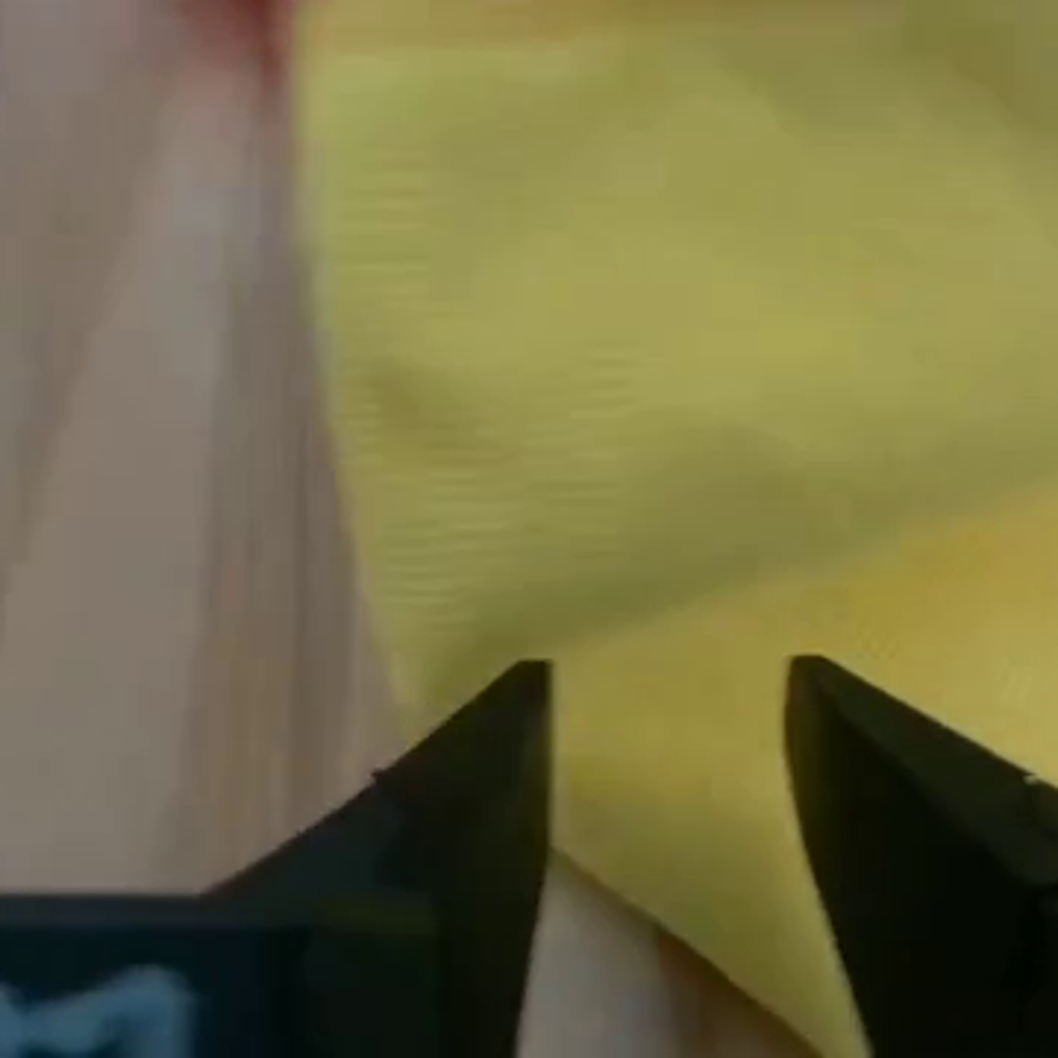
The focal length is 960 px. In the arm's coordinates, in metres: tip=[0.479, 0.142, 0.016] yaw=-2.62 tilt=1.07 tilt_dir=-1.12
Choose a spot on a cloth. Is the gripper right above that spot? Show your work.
Cloth: at (853, 304)
Going straight down, the gripper lands at: (635, 767)
Gap right in the image ≈ 0.038 m
Gap up in the image ≈ 0.081 m
Image right, in the arm's axes = (cos(yaw), sin(yaw)) = (cos(-2.62), sin(-2.62)) = (-0.867, -0.498)
Image up, in the arm's axes = (-sin(yaw), cos(yaw)) = (0.498, -0.867)
Move = gap right · image right + gap up · image up = 0.038 · (-0.867, -0.498) + 0.081 · (0.498, -0.867) = (0.007, -0.089) m
Goal = tip + move = (0.479, 0.142) + (0.007, -0.089) = (0.486, 0.053) m
Distance to move = √(0.007² + (-0.089)²) = 0.089 m
Lined up (within 0.02 m)? 0.089 ≥ 0.02, so no
